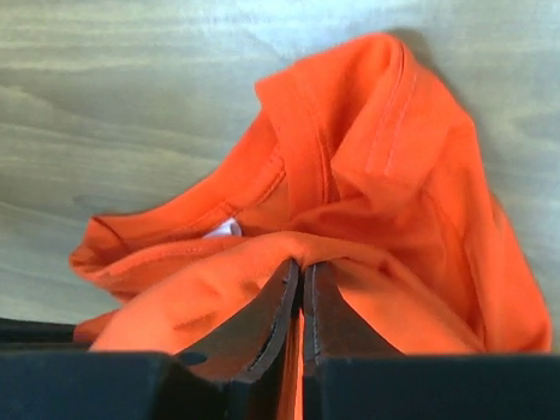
Query: Gripper needs to go left or right to reach the cloth located at column 391, row 155?
Result: right
Query: Robot self-check: advance 10 cm in gripper direction; still short of the cloth located at column 391, row 155? True or false?
Result: False.
